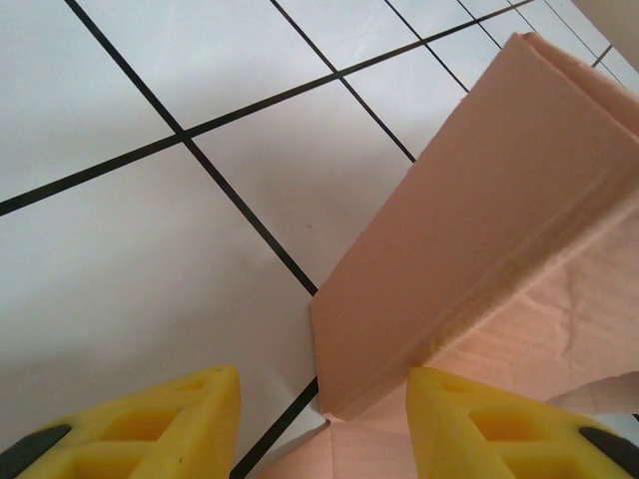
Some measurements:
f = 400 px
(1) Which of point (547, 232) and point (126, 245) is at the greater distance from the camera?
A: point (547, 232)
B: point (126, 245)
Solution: B
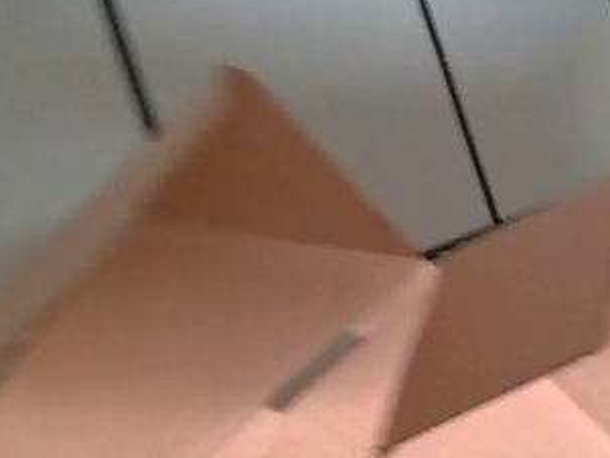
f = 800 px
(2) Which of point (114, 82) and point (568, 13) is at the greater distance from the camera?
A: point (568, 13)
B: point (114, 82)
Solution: A
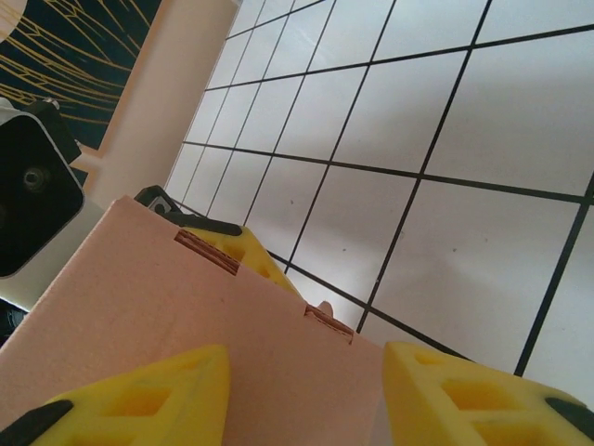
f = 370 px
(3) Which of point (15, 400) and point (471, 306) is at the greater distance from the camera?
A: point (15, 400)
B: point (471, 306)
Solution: B
